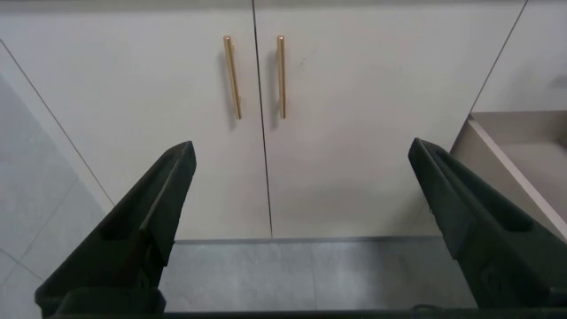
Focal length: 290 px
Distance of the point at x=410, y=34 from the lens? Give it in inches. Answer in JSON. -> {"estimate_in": 17.8}
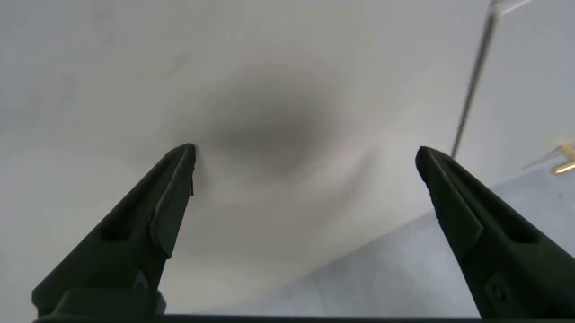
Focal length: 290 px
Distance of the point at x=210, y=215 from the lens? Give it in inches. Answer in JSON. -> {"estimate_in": 9.9}
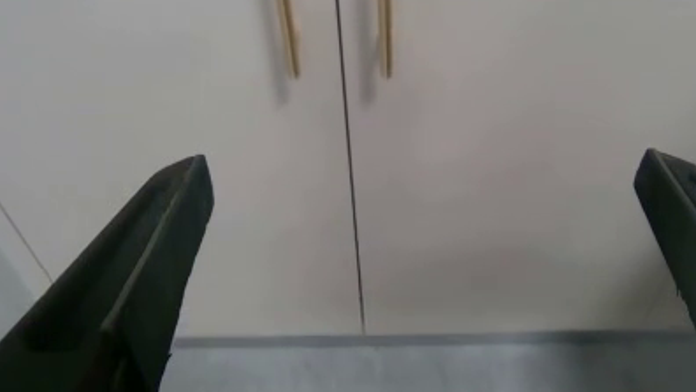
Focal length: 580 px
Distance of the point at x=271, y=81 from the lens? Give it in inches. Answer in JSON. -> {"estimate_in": 21.1}
